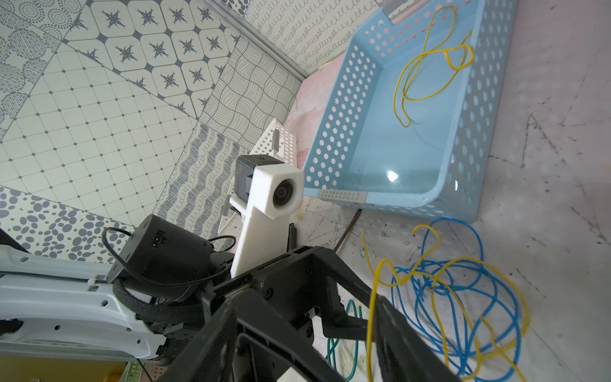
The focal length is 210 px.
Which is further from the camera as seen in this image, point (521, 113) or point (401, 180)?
point (401, 180)

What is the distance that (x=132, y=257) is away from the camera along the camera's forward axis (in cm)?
16.2

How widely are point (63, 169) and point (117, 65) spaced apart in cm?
29.1

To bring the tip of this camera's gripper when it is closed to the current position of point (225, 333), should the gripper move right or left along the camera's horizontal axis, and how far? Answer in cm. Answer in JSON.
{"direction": "left", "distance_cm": 3.0}

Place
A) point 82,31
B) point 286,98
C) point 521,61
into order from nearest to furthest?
point 521,61
point 82,31
point 286,98

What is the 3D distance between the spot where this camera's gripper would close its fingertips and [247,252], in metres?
0.075

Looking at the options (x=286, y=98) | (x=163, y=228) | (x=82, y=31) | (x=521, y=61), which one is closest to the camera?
(x=163, y=228)

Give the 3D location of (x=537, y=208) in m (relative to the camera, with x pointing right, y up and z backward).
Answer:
(0.184, -0.016, -0.167)

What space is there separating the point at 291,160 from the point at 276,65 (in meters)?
0.446

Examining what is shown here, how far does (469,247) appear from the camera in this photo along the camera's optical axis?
19.3 cm

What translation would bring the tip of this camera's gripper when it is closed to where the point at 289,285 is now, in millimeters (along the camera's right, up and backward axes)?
(-11, -19, -66)

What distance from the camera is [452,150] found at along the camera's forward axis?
0.509 ft

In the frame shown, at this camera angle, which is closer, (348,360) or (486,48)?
(486,48)

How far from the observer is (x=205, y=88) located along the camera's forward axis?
690 mm

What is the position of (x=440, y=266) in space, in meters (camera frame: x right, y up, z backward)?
(0.131, -0.070, -0.203)

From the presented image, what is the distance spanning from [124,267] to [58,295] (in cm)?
13.1

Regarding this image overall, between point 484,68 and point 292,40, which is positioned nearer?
point 484,68

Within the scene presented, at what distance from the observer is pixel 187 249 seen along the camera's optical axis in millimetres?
191

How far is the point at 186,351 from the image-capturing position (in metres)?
0.065

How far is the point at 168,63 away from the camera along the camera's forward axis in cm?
63.7

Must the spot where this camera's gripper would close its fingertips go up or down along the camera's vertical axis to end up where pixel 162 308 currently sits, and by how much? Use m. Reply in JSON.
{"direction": "down", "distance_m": 0.048}

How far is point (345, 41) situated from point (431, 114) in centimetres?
44.4

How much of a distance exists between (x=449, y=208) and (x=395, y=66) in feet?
0.984

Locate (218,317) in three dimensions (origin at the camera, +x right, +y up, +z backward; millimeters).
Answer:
(-31, -45, -79)

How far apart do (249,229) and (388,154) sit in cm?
23.6

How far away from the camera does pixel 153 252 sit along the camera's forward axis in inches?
6.71

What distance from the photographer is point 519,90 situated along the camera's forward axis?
0.207 m
